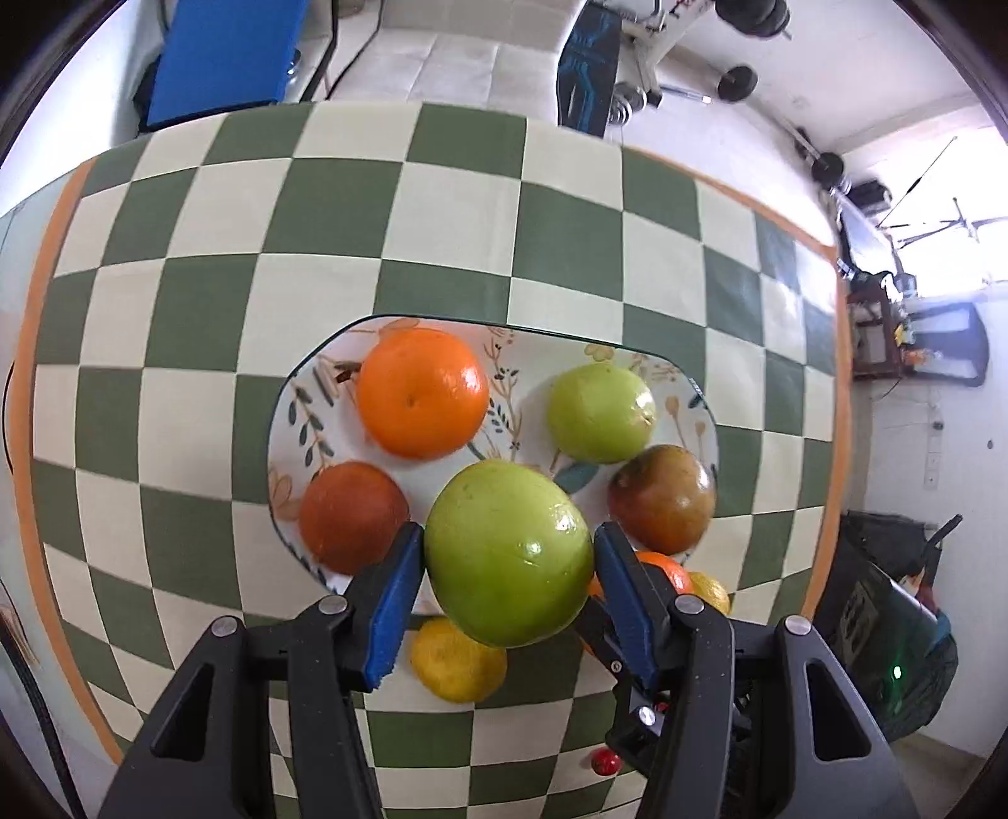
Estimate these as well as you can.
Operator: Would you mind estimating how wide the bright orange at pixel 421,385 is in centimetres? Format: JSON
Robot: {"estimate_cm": 5.8}
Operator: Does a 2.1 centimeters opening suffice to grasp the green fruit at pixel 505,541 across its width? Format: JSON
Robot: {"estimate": false}
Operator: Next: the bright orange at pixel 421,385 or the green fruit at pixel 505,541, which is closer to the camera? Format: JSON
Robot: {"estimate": "green fruit"}
